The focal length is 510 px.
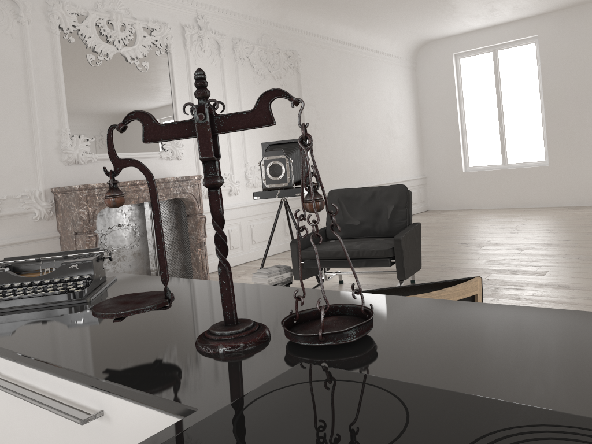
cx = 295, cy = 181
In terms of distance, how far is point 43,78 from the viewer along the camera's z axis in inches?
195

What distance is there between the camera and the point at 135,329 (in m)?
1.03

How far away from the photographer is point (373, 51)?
10189 mm

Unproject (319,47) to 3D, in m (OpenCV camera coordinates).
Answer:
(0.41, -2.29, 8.74)

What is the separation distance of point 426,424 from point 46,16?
5492 mm

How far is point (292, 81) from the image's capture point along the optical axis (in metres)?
8.09

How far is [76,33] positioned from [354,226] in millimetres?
3443

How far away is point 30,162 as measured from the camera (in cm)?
480

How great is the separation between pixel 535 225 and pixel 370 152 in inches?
127

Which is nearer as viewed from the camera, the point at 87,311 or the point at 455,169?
the point at 87,311

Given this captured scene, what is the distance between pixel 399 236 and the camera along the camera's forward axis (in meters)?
4.07

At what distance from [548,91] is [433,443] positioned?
11.0 m

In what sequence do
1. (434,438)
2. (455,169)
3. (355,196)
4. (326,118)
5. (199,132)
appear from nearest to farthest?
(434,438), (199,132), (355,196), (326,118), (455,169)

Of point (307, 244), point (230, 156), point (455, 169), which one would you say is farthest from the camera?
point (455, 169)

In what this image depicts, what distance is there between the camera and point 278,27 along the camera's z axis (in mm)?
7859

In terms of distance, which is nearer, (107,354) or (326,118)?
(107,354)

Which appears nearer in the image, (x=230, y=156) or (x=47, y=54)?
(x=47, y=54)

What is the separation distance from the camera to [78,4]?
5.29 m

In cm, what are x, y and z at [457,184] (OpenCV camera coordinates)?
(360, 8, 1139)

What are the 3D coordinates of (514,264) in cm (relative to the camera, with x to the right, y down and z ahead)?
(228, 87, 533)

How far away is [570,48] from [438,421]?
36.1 ft

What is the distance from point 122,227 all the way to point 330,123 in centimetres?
436

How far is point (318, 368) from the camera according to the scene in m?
0.72
